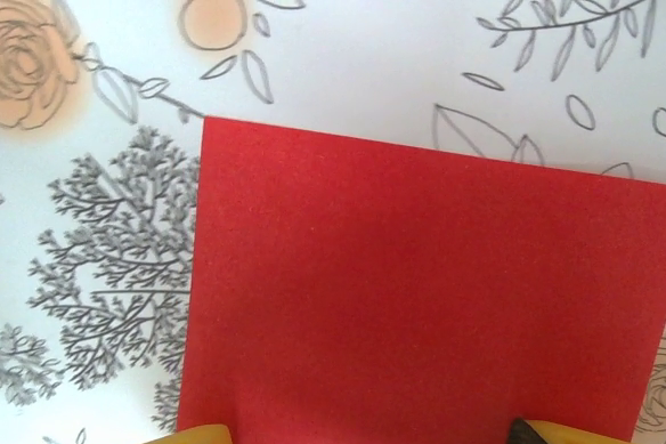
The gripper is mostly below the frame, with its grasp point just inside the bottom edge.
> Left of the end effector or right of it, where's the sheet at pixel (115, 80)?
left
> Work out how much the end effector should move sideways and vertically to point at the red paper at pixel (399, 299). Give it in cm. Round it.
right by 1, then up by 3
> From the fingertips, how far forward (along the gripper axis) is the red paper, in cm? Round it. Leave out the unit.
1
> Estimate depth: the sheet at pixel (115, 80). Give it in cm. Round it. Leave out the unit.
9
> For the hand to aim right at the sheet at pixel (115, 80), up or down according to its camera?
up
